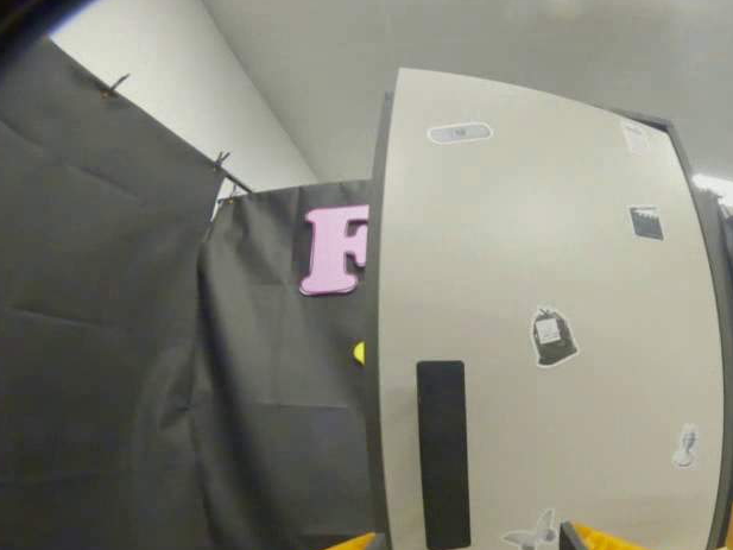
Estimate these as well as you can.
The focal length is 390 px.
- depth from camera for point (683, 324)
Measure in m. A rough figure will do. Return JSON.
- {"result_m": 0.30}
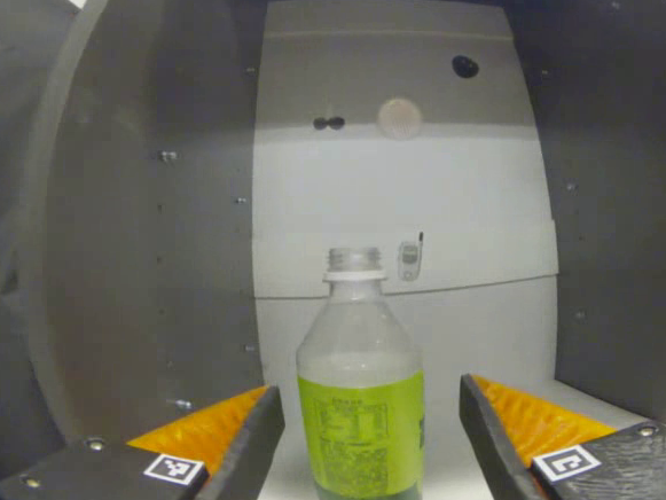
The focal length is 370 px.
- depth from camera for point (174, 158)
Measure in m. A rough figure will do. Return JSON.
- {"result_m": 0.21}
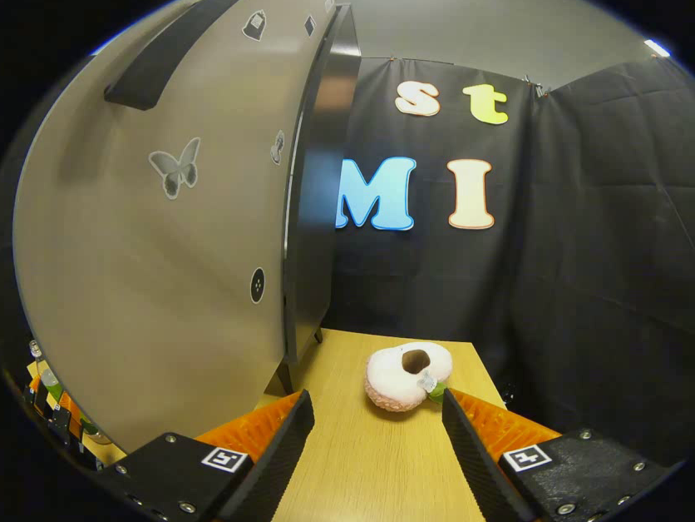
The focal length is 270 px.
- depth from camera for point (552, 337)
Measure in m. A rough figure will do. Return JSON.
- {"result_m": 0.58}
